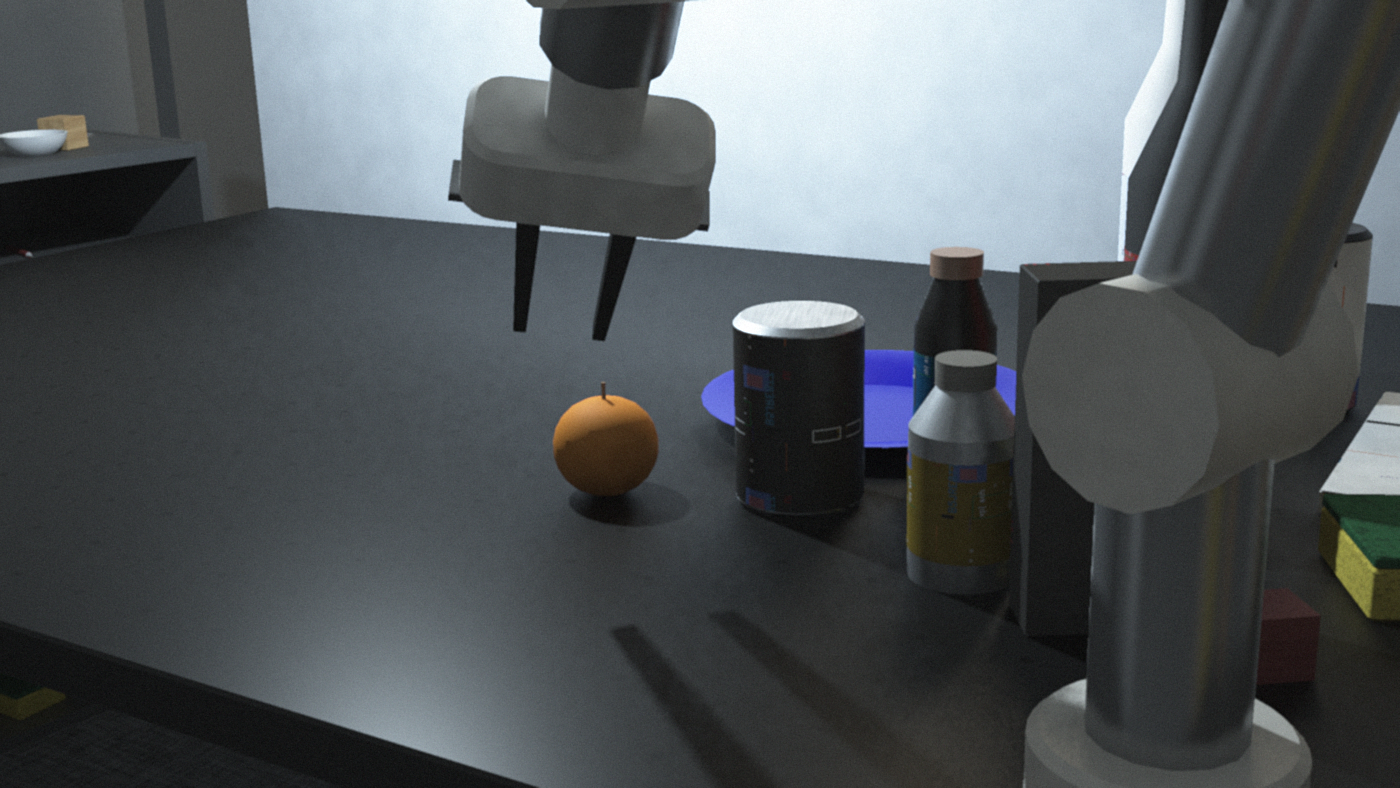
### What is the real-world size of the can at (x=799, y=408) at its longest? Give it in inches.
4.8 in.

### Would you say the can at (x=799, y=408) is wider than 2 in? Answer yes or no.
Yes.

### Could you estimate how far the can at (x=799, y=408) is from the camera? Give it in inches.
33.4 in.

